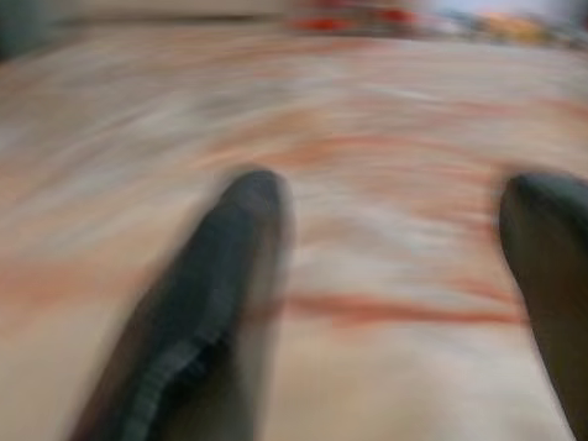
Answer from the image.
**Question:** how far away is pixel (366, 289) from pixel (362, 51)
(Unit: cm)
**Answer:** 74.8 cm

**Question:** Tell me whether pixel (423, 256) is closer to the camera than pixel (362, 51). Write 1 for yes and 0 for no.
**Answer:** 1

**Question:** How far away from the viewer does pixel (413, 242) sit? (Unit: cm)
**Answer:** 26.5 cm

